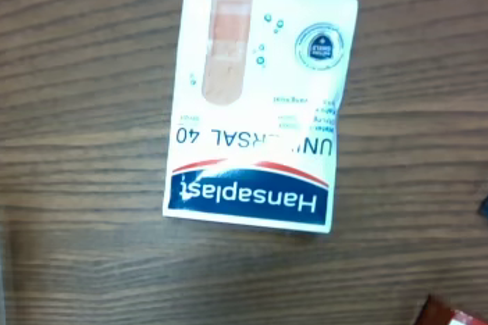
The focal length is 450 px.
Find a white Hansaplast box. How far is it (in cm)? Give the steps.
Position in the image: (264, 43)
Edges: (174, 97), (337, 116)
Apparent span = sqrt((337 - 174)**2 + (116 - 97)**2) = 164 px
Physical span ~ 7.5 cm
Distance from the camera = focal length * physical span / apparent span = 450 * 7.5 / 164 = 20.6 cm
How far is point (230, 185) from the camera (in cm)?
21.1
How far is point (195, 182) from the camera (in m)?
0.213
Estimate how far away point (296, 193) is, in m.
0.206
